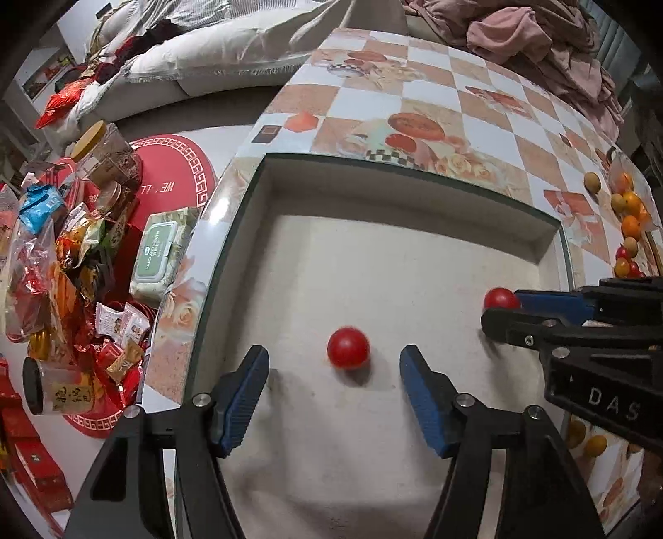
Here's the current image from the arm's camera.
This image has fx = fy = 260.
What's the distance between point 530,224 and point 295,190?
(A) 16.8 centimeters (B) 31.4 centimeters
A
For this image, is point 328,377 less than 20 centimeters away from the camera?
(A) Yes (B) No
A
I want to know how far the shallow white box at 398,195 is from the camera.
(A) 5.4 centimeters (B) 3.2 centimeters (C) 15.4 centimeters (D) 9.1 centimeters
C
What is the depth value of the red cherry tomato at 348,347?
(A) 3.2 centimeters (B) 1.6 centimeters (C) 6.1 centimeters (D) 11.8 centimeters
D
